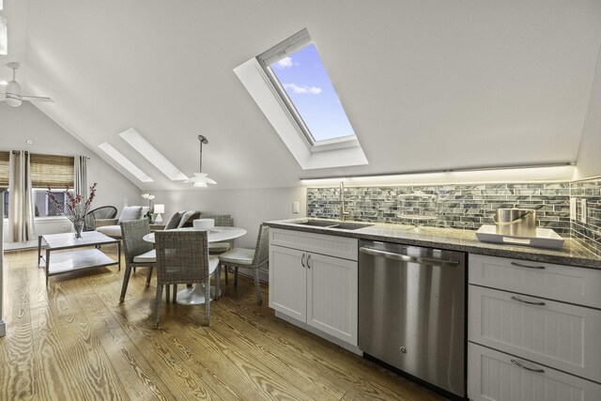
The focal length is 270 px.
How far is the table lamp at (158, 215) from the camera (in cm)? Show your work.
Opposite edges: (158, 204), (158, 223)
Physical size: about 38.1 cm
Apparent size = 223 - 204 = 19 px
Distance from the camera = focal length * physical size / apparent size = 270 * 38.1 / 19 = 541.4 cm
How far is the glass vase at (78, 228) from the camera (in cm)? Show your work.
Opposite edges: (78, 218), (78, 238)
Physical size: about 30.0 cm
Apparent size = 238 - 218 = 20 px
Distance from the camera = focal length * physical size / apparent size = 270 * 30.0 / 20 = 405.0 cm
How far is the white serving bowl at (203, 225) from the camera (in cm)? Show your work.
Opposite edges: (193, 224), (214, 224)
Physical size: about 25.4 cm
Apparent size = 214 - 193 = 21 px
Distance from the camera = focal length * physical size / apparent size = 270 * 25.4 / 21 = 326.6 cm
